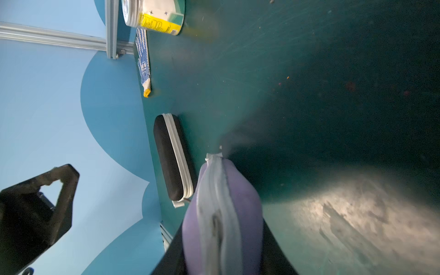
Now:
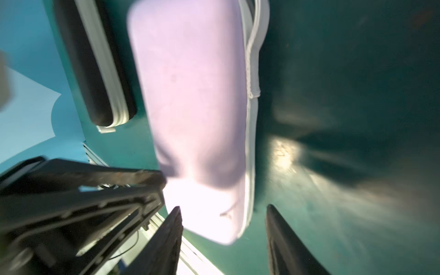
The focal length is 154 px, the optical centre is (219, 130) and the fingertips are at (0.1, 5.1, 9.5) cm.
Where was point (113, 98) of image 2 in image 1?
[183, 176]
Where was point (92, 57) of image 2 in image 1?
[172, 151]
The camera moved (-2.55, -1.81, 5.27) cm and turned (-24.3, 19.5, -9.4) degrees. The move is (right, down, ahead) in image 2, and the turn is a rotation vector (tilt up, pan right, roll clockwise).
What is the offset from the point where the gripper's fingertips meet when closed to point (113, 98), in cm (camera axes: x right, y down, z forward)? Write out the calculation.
Match in image 1: (183, 176)
Lens distortion: small
Corrected for the turn = (183, 176) rotated by (24.3, -19.5, 9.4) degrees = (119, 99)
Parallax in x = 119 - 113 = 6 px, too small to triangulate
Depth ≈ 21.4 cm
Right of the camera ≈ -14.8 cm
Down from the camera ≈ -4.1 cm
From the fingertips = (right, down, depth) - fingertips = (-14.8, -4.1, 21.4) - (0.1, 5.1, 9.5) = (-14.9, -9.2, 11.9) cm
Between the fingers? no
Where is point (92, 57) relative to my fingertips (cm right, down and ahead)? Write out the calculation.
Match in image 1: (172, 151)
Lens distortion: small
Corrected for the turn = (172, 151) rotated by (24.3, -19.5, 9.4) degrees = (103, 66)
Parallax in x = 103 - 92 = 11 px
Pixels from centre = 103 - 219 = -116 px
Depth = (focal length · move right - pixels from centre · move ahead) / parallax = (154 · (-2.55) - (-116) · 5.27) / 11 = (-392.7 - (-611.32)) / 11 = 218.62 / 11 = 19.9 cm
Right of the camera ≈ -16.5 cm
Down from the camera ≈ -8.7 cm
From the fingertips = (right, down, depth) - fingertips = (-16.5, -8.7, 19.9) - (0.1, 5.1, 9.5) = (-16.6, -13.8, 10.4) cm
Between the fingers? no
